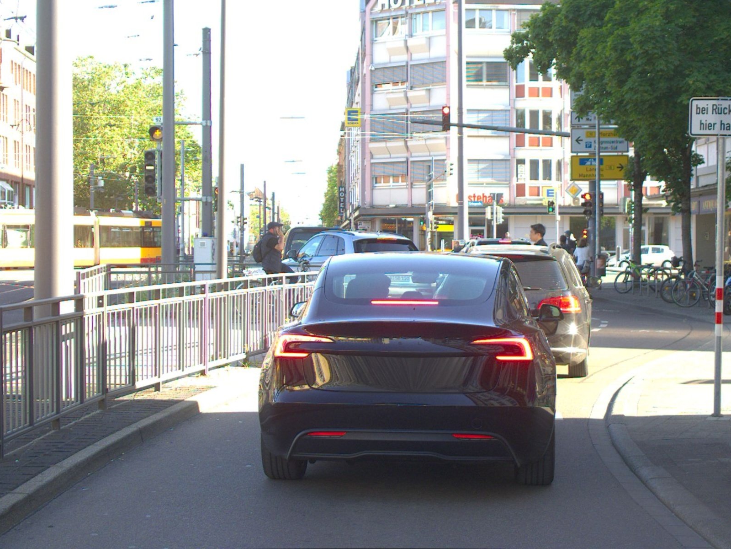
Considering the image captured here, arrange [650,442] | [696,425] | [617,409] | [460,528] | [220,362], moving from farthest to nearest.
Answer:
1. [220,362]
2. [617,409]
3. [696,425]
4. [650,442]
5. [460,528]

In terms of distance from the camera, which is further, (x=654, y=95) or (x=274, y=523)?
(x=654, y=95)

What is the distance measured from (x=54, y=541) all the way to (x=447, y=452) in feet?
7.61

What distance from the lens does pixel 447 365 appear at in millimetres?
8916

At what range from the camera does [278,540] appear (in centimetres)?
804

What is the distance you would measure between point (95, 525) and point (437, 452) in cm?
197

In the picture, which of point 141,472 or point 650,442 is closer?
point 141,472

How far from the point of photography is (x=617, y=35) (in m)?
33.7

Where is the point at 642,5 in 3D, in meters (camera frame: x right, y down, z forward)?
(6.01, -5.79, 33.92)

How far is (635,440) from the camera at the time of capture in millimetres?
11990

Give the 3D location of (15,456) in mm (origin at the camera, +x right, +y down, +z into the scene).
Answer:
(-2228, 1148, 9968)

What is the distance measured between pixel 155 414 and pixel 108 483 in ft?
9.04

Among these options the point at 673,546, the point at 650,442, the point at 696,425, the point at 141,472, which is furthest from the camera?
the point at 696,425

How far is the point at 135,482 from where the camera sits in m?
9.92

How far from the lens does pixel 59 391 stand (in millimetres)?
11042

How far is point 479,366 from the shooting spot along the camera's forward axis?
906 cm

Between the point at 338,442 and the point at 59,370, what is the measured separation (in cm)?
285

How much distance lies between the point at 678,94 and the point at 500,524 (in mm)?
24961

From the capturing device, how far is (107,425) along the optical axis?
38.6 ft

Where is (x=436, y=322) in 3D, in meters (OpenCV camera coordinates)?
(0.41, 0.27, 8.97)

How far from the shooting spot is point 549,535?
8342 mm

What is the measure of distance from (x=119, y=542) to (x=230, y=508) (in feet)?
3.94
